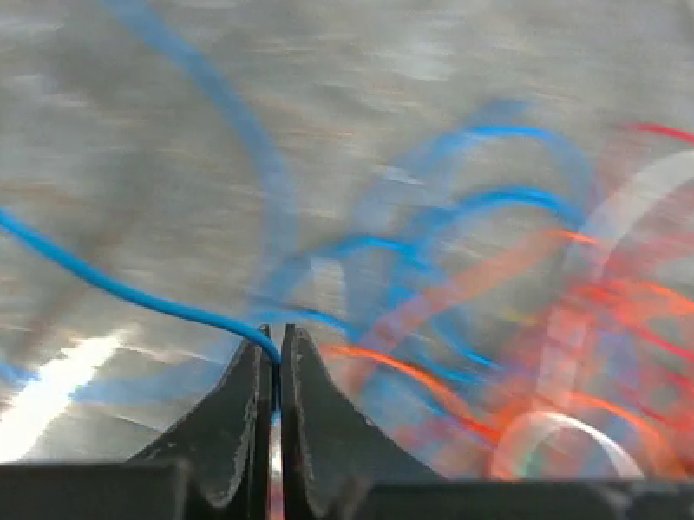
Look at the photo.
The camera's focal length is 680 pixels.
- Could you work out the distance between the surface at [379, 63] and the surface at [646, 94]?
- 11.7 cm
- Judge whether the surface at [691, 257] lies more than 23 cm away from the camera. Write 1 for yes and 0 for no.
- 1
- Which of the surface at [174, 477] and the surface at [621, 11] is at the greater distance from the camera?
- the surface at [621, 11]
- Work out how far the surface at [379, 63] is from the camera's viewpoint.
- 21.1 cm
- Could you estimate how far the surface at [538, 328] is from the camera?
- 26.5 cm
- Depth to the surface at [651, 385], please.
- 30.4 cm
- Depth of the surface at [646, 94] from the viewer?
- 26.7 cm
